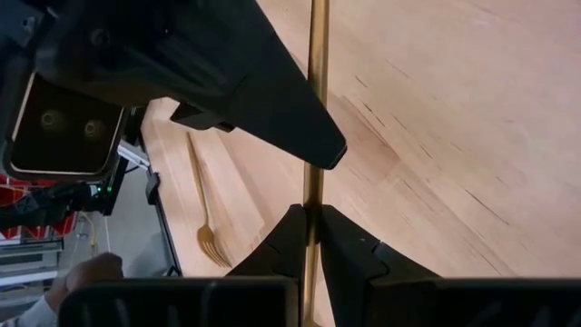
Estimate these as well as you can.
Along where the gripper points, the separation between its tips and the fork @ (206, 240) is 20 cm.
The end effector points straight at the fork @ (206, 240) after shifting 11 cm left and 15 cm down.
